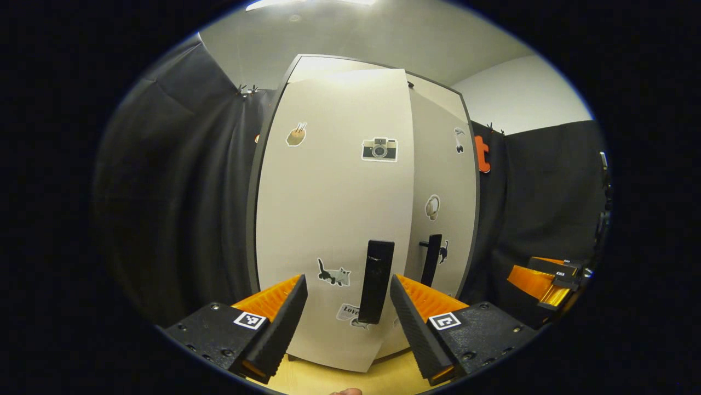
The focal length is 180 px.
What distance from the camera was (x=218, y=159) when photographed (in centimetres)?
52.1

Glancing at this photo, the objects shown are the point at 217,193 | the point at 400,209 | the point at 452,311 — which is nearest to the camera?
the point at 452,311

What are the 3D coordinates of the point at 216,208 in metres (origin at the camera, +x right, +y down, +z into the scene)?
(-0.490, 0.038, 0.510)

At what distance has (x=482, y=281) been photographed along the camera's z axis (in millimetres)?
556

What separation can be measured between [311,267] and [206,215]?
58.4cm

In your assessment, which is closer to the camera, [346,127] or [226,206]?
[346,127]

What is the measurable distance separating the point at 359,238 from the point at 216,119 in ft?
2.637

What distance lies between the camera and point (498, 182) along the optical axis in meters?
0.643

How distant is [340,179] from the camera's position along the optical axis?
6.98 inches

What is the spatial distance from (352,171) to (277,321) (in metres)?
0.158

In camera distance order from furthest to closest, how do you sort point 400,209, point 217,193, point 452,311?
point 217,193 > point 400,209 > point 452,311

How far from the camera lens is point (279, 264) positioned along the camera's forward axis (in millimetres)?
188

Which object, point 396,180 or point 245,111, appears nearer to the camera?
point 396,180

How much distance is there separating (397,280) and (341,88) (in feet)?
0.840

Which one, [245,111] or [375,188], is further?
[245,111]

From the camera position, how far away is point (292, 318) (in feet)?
0.293

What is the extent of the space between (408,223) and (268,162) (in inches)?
7.18

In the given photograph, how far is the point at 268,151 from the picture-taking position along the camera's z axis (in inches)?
7.97

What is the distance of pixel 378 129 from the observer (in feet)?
0.562

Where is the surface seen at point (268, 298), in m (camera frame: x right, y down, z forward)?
(-0.057, 0.078, 0.095)

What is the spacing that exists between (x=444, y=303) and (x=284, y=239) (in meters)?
0.175

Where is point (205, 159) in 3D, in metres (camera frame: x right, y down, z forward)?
(-0.565, -0.177, 0.495)

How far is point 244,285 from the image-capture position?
0.517 meters
